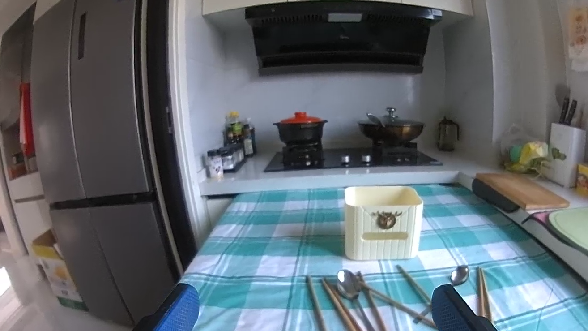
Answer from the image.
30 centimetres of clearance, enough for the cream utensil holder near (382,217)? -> yes
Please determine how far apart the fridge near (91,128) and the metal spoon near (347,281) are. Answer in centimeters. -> about 115.3 centimetres
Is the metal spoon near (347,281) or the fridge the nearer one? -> the metal spoon
